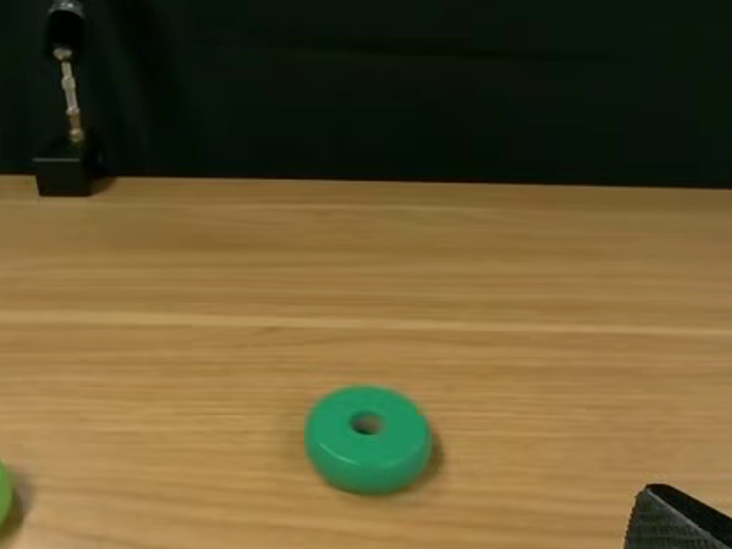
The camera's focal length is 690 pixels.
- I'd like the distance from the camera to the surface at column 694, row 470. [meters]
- ~0.33m
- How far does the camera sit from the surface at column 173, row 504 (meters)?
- ~0.29m
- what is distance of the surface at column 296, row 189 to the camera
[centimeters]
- ~60cm
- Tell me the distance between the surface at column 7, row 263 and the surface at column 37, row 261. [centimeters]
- ~2cm
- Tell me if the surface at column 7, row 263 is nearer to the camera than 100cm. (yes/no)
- yes
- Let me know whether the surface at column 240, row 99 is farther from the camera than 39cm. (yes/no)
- yes
